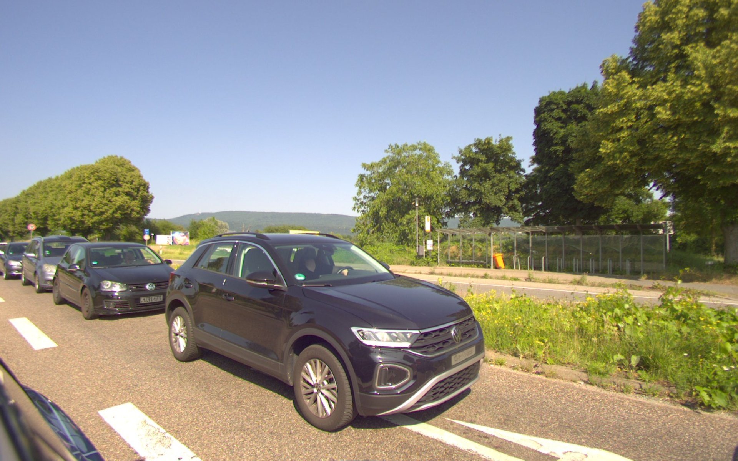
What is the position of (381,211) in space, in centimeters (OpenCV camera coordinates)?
(157, -146, 3222)

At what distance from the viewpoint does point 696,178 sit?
1929cm

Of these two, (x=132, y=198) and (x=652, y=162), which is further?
(x=132, y=198)

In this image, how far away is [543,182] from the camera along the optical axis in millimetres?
29319

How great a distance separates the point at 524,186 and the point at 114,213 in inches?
2692

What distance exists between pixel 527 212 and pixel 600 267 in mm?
13539

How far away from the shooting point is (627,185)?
703 inches

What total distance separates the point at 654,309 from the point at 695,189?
58.2 ft

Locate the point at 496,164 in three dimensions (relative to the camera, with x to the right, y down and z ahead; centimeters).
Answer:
(1095, -516, 3141)

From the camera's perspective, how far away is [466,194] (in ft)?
103

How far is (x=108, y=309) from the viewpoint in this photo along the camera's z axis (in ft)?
23.2

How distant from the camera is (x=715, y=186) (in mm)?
17499

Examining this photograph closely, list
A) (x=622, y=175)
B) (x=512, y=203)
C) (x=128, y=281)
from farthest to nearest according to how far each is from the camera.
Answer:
1. (x=512, y=203)
2. (x=622, y=175)
3. (x=128, y=281)

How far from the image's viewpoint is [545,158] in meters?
28.6

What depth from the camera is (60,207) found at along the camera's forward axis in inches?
2677

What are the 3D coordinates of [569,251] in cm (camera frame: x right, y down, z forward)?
(1401, 147, 2611)

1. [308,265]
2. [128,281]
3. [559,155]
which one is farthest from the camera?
[559,155]

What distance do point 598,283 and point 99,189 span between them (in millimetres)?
73627

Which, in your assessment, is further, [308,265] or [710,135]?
[710,135]

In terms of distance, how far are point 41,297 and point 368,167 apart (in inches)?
1108

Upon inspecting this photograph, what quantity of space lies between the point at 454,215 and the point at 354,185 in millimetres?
10238

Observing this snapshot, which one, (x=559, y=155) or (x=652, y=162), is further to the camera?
(x=559, y=155)

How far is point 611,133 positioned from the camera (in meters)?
19.9
